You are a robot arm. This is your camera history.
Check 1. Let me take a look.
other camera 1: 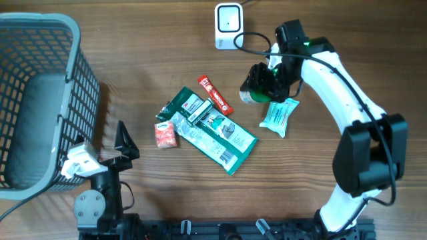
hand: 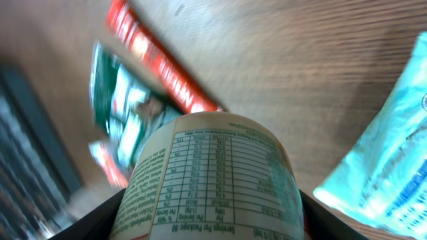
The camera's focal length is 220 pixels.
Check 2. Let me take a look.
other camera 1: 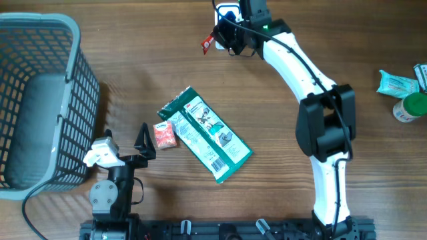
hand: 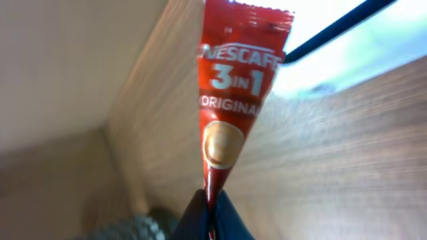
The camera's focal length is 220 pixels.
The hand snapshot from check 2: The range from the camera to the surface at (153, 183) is 509 mm.
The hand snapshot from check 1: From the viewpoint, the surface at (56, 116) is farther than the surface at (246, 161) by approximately 331 mm.
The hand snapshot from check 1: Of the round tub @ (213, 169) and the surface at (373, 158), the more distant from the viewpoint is the surface at (373, 158).
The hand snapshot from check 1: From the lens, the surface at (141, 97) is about 242 mm away.
